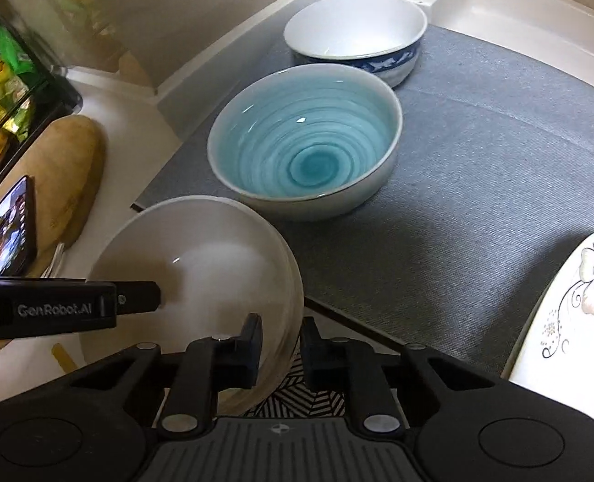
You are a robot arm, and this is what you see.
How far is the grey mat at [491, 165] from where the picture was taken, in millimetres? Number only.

208

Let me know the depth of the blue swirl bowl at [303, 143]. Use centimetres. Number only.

24.4

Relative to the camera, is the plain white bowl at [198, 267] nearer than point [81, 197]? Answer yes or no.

yes

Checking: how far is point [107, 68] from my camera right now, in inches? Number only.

11.4

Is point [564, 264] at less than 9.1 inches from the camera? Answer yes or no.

yes

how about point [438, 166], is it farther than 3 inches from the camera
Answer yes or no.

yes

